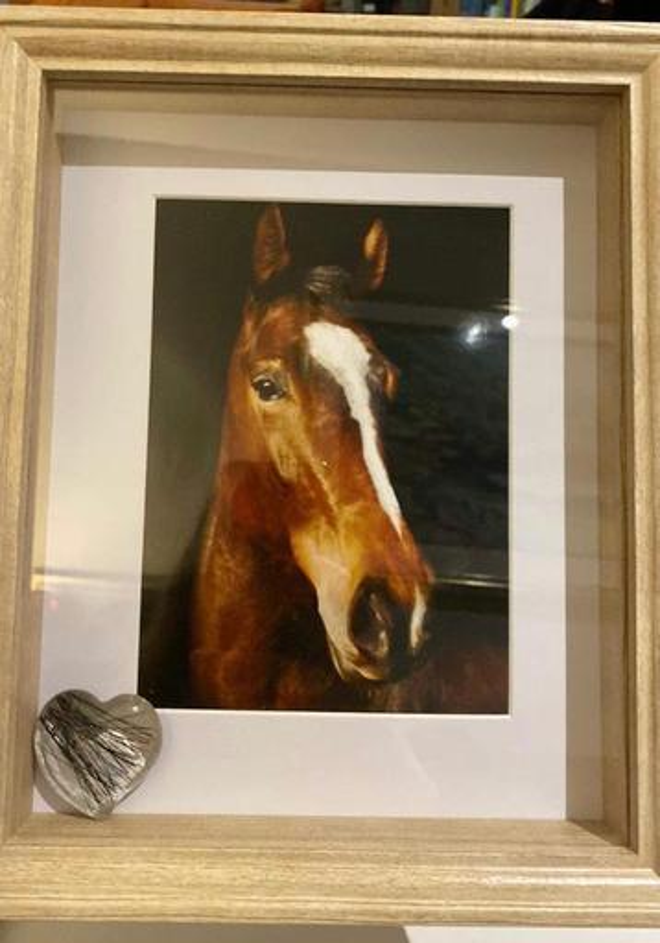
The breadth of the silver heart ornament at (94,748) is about 4.1 cm.
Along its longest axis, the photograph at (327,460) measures 17.3 cm.
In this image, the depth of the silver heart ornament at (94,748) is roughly 45.2 cm.
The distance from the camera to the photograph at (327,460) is 46.6 cm.
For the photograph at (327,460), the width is 12.3 cm.
